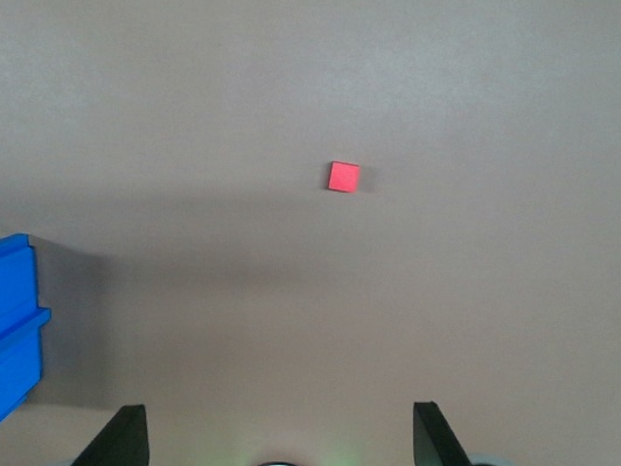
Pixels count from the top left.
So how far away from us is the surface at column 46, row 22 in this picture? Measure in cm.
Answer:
60.1cm
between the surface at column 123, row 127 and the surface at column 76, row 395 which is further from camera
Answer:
the surface at column 76, row 395
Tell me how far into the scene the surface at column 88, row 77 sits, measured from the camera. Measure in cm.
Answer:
61.5cm
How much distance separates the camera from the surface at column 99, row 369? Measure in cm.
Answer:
71.8cm
